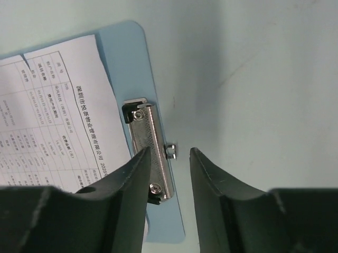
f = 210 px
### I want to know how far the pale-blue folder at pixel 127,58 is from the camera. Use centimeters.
17.6 cm

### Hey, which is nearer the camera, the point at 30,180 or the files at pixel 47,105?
the files at pixel 47,105

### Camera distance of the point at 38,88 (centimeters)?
21.0 cm

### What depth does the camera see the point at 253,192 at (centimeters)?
7.3 cm

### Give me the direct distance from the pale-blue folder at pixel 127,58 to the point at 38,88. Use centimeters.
10.4 cm

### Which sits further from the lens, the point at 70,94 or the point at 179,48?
the point at 70,94

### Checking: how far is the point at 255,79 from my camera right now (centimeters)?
15.8 cm

